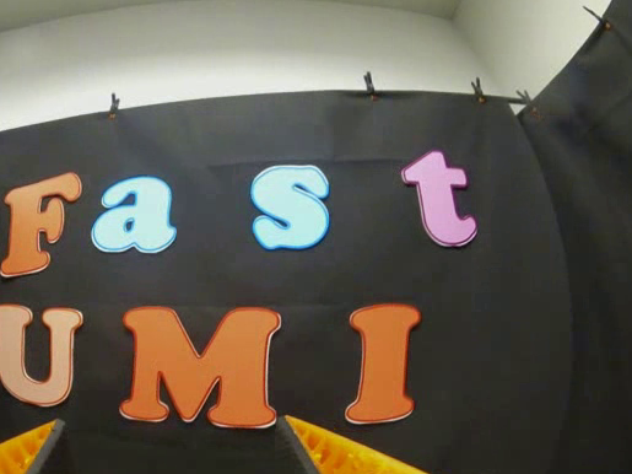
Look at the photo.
what is distance of the spot at (239,48) to the camera
[centimeters]
Answer:
The photo places the spot at (239,48) at a depth of 181.4 cm.
Please determine how far apart the spot at (464,361) and the spot at (284,102) are. [centimeters]
Answer:
Measured in 3D, the distance from the spot at (464,361) to the spot at (284,102) is 83.1 cm.
Distance of the spot at (464,361) from the lens in centimeters?
Answer:
The spot at (464,361) is at a depth of 80.9 cm.
Distance of the spot at (366,6) from the lens in centimeters?
Answer:
The estimated depth of the spot at (366,6) from the camera is 210.9 cm.
Is the spot at (300,306) in excess of 55 cm from the lens? Return a boolean.
Answer:
true
Looking at this photo, is the spot at (412,350) farther from the camera than the spot at (284,102)? Return a boolean.
Answer:
false
Compute the depth of the spot at (136,382) in camera coordinates. [centimeters]
Answer:
The spot at (136,382) is at a depth of 72.1 cm.
